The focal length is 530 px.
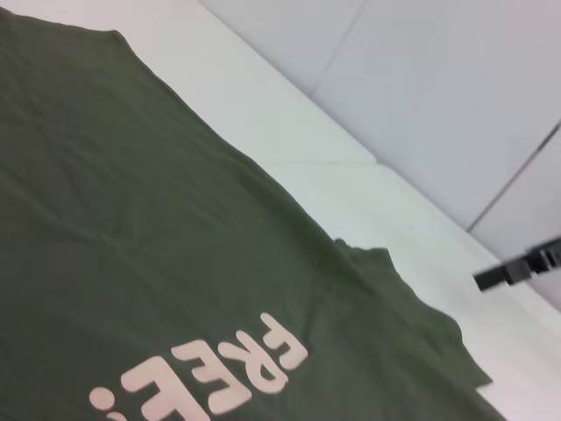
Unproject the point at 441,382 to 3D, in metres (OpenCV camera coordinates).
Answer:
(0.141, 0.143, 0.455)

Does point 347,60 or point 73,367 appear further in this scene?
point 347,60

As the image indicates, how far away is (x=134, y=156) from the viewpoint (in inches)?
19.66

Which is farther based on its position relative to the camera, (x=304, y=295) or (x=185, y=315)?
(x=304, y=295)

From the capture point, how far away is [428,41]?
877 mm

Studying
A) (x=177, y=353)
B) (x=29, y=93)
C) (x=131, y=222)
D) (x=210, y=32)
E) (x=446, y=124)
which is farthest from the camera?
(x=210, y=32)

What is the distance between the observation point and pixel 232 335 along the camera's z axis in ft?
1.234

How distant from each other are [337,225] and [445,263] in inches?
6.94

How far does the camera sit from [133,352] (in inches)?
12.54

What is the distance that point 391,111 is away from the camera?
91.8 centimetres

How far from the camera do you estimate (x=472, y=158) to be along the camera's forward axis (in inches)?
33.08

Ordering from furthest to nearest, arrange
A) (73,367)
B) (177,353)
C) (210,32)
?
1. (210,32)
2. (177,353)
3. (73,367)

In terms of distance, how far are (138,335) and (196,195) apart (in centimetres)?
19.4

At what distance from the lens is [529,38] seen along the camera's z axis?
782 millimetres

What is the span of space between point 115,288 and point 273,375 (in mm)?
121

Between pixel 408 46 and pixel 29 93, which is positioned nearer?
pixel 29 93

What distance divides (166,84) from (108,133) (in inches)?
7.44

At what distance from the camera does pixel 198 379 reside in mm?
329

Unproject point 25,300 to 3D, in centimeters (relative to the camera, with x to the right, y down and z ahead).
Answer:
(-14.2, 4.9, 30.7)

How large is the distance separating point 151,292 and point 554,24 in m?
0.700

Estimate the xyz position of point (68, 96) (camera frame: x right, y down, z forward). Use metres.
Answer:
(-0.201, -0.116, 0.527)

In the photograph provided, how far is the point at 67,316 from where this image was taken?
1.029 feet

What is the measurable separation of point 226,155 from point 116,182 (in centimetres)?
17.7
